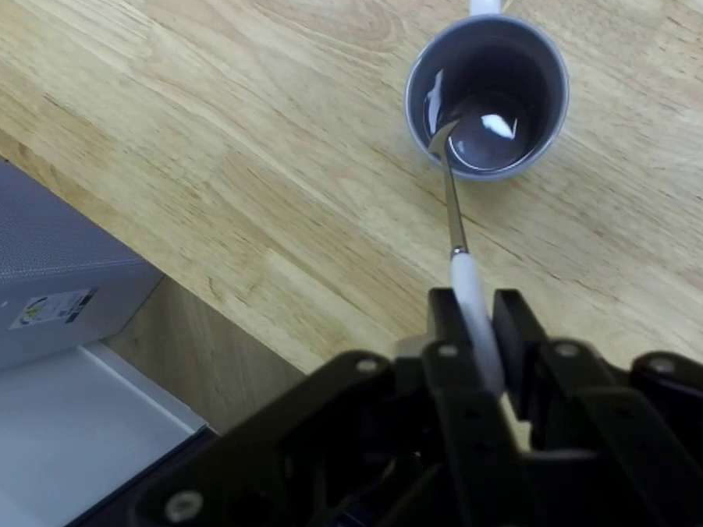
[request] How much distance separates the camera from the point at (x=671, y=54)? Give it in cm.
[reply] Approximately 38.2 cm.
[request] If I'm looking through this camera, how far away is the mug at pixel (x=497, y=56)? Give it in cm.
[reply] Roughly 33.2 cm from the viewpoint.
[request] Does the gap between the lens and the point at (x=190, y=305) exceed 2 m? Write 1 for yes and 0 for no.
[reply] 0
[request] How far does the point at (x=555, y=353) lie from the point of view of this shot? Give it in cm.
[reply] 12.5 cm.
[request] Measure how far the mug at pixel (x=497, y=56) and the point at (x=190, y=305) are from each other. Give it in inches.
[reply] Roughly 40.9 in in a straight line.
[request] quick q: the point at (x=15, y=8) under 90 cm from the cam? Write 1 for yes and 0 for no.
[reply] 1
